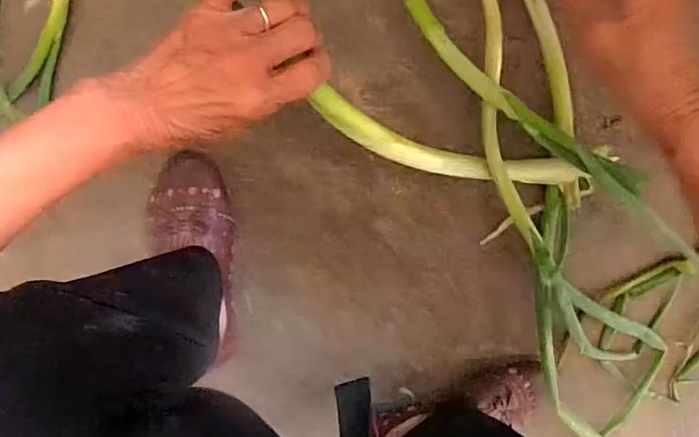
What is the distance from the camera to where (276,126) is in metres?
0.496

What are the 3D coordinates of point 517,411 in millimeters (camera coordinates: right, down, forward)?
(176, 203, 536)

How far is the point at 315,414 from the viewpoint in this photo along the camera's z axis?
0.580 m

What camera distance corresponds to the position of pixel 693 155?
24.0 cm

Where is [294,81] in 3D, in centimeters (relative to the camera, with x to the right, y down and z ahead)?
(-3.1, -7.8, 30.6)

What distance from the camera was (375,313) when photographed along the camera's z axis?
533mm

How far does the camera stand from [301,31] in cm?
29.9

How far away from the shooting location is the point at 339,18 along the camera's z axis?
435 millimetres

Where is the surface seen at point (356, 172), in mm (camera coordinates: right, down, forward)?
(6, -41, 495)

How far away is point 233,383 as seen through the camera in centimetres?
58.0

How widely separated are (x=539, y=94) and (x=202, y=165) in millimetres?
295

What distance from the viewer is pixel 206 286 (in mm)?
398

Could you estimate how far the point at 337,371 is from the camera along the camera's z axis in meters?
0.560
